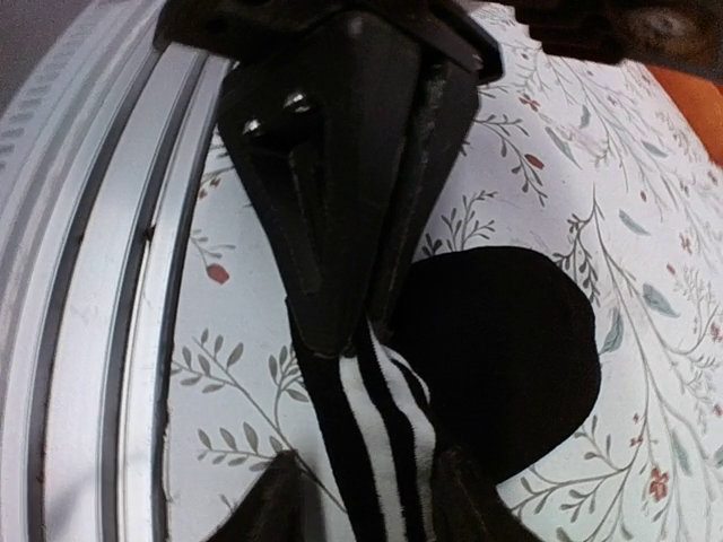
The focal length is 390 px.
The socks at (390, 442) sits 86 millimetres from the camera.
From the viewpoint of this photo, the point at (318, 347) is 96 millimetres away.
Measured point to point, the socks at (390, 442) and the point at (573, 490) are 81 millimetres apart.
